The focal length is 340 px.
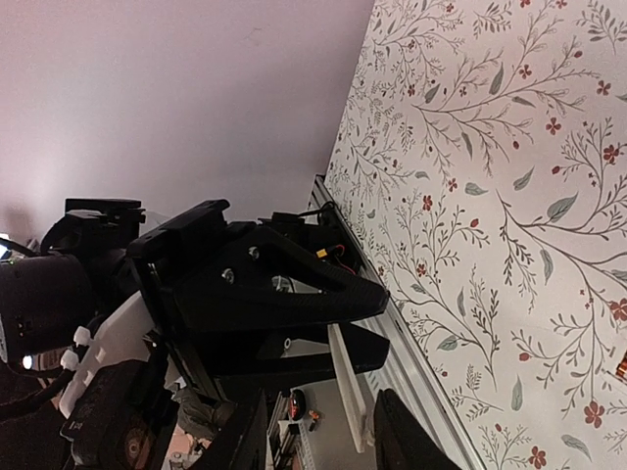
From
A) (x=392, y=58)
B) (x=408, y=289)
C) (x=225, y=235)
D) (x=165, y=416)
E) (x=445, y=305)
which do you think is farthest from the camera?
(x=392, y=58)

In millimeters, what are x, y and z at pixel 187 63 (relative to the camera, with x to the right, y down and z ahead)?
(-250, -333, 565)

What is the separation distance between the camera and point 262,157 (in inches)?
28.02

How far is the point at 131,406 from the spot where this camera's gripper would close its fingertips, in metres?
0.065

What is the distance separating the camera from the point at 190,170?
69.0cm

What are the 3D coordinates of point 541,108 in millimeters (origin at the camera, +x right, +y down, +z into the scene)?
(186, -103, 219)

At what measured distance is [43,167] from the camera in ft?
1.921

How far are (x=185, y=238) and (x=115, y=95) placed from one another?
2.003ft

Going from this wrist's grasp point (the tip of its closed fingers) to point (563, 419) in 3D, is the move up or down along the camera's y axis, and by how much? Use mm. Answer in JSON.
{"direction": "down", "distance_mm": 83}

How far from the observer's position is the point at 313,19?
567 mm

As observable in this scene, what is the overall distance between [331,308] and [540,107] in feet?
0.799

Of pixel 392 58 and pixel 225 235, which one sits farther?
pixel 392 58

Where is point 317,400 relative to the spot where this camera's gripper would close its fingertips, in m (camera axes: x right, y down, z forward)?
(0.004, 0.287, 0.528)

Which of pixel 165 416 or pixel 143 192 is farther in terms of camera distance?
pixel 143 192

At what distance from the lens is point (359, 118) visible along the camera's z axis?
0.567 metres

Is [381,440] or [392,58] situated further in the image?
[392,58]

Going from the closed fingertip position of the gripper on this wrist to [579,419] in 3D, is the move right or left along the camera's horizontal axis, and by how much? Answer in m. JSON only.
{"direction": "right", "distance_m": 0.184}

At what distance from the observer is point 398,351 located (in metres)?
0.392

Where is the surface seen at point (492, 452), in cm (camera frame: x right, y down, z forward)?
(15.7, 19.5, 22.4)

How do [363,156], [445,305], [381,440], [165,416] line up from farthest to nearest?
[363,156] > [445,305] > [165,416] > [381,440]

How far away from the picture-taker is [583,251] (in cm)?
18.2

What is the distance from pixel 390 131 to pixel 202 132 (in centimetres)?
39.8

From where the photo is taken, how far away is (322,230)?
577mm

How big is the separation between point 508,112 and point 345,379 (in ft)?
0.884

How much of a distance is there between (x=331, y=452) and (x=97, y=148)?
781mm

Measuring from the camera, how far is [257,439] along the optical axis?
7.8 centimetres

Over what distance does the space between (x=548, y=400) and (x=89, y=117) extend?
83.7cm
